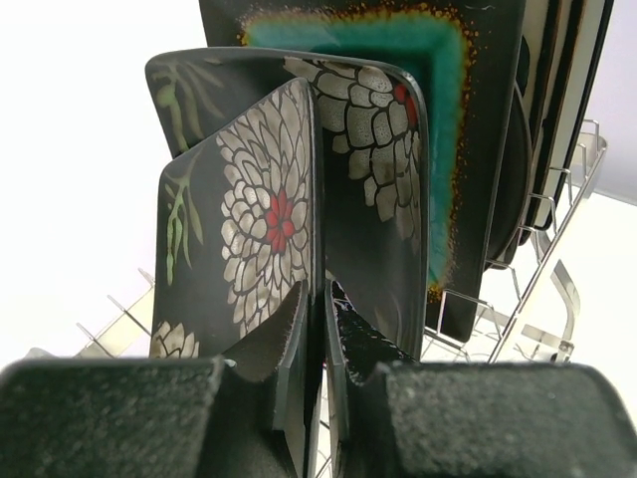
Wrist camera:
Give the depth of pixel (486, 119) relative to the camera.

approximately 17.7 centimetres

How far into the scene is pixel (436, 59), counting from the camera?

approximately 18.5 centimetres

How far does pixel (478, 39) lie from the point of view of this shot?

approximately 16.4 centimetres

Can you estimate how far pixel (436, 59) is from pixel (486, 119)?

approximately 3.9 centimetres

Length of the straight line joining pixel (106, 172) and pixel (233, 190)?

approximately 26.9 centimetres

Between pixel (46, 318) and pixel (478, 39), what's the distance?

approximately 47.5 centimetres

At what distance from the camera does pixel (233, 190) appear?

approximately 19.9 centimetres

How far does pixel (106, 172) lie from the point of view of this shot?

approximately 39.8 centimetres

